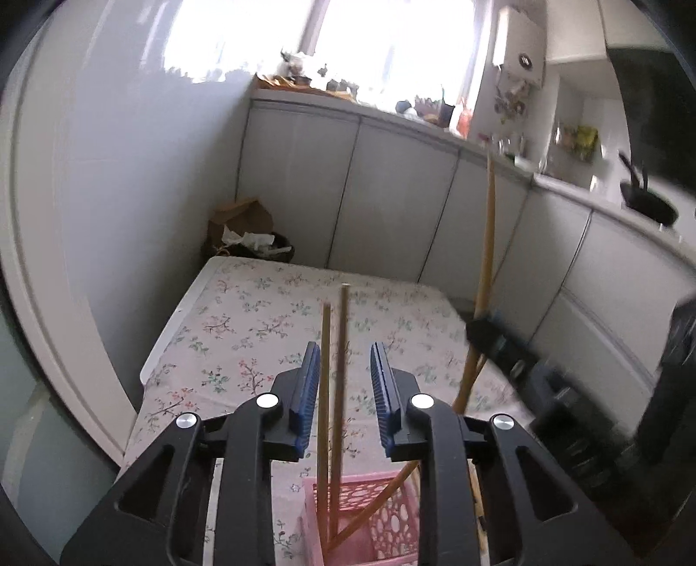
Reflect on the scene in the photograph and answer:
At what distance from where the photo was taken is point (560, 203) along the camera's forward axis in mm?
776

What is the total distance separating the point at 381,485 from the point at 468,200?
1066 millimetres

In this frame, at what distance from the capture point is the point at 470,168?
91.2 centimetres

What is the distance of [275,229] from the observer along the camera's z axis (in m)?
0.980

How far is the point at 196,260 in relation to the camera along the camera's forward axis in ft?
2.225

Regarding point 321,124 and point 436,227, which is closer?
point 321,124

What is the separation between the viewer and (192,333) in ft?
1.163

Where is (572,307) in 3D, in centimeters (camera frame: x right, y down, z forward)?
(79.1, 7.7, 69.6)

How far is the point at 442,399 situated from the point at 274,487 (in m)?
0.276

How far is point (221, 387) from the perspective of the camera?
297 millimetres

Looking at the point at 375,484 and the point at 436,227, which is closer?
the point at 375,484

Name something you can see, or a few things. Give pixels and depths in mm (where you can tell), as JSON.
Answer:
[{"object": "floral-clothed table", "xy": [244, 322], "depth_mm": 414}, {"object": "white wall-mounted boiler", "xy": [522, 44]}, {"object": "long white countertop", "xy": [433, 131], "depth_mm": 827}, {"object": "bright window", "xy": [391, 39]}, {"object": "pink basket", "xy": [374, 521]}, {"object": "black frying pan", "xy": [648, 204]}]

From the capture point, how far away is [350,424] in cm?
30.4

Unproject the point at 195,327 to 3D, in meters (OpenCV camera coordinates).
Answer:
(-0.239, 0.066, 0.366)

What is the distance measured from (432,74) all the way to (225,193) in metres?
1.434

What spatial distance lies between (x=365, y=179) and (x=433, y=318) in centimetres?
59.1

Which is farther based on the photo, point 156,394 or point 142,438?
point 156,394

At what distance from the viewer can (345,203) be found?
0.956 m
